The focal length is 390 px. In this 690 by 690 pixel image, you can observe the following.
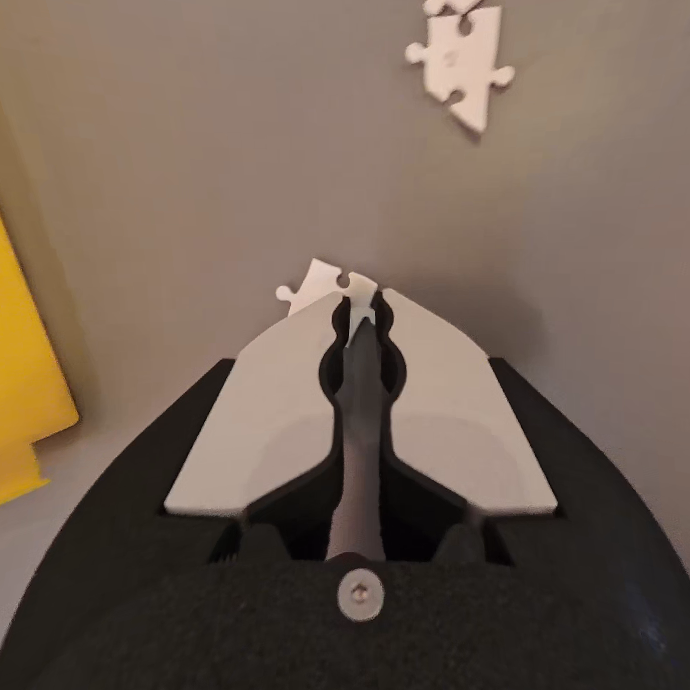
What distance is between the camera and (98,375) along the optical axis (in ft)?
0.59

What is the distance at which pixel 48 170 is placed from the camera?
0.17 metres

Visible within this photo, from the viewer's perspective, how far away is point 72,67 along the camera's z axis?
165 mm

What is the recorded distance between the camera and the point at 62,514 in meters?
0.20

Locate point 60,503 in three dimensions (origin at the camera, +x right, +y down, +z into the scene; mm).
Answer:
(-131, 72, 194)

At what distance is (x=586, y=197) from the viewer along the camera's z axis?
123mm

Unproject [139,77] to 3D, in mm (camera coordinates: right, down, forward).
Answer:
(-83, -110, 158)

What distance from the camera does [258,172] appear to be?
15.1 cm

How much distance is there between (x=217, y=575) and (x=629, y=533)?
6.0 cm

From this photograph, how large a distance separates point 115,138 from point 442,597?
19.7cm

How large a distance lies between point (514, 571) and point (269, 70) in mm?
172

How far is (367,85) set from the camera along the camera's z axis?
0.14m

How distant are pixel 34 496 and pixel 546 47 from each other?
0.28 metres

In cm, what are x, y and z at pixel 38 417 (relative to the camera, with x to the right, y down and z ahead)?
(-12.2, 2.8, 16.6)

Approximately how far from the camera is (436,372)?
90mm

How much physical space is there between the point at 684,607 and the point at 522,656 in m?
0.03

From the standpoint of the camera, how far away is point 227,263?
159 mm
